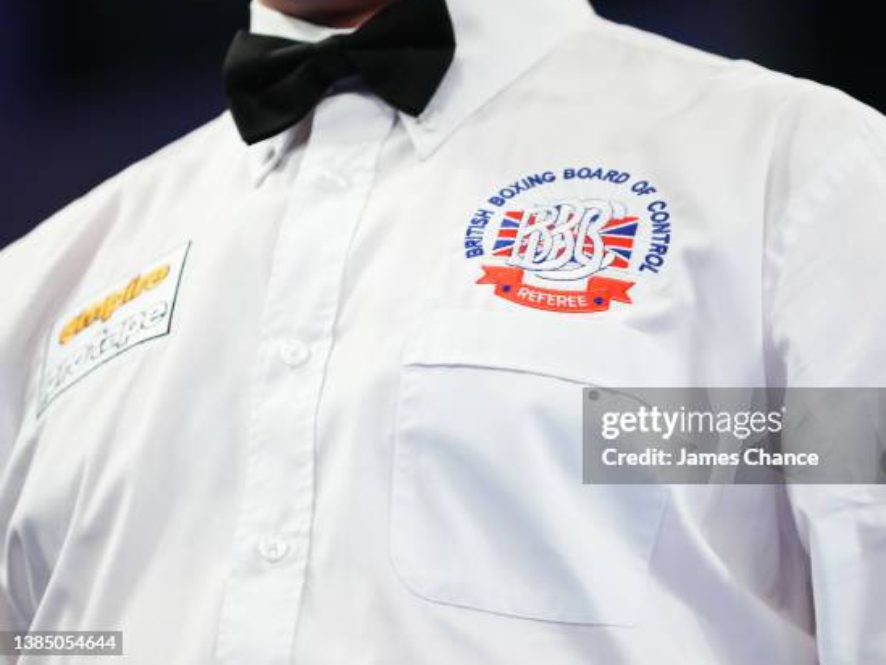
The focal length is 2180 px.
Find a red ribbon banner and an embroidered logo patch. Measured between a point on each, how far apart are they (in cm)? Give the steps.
Red ribbon banner: at (555, 296), depth: about 93.3 cm
Embroidered logo patch: at (570, 239), depth: about 94.6 cm
Gap across the image: about 2.6 cm
Depth gap = 94.6 - 93.3 = 1.3 cm
Straight-line distance = sqrt(gap across the image^2 + depth gap^2) = sqrt(2.6^2 + 1.3^2) = 2.9 cm
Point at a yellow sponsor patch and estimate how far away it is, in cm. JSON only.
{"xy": [110, 325], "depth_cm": 105.2}
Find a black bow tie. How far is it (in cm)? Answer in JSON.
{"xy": [360, 54], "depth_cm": 102.2}
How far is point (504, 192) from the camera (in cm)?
97.3
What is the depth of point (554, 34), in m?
1.039
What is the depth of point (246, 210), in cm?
103.1
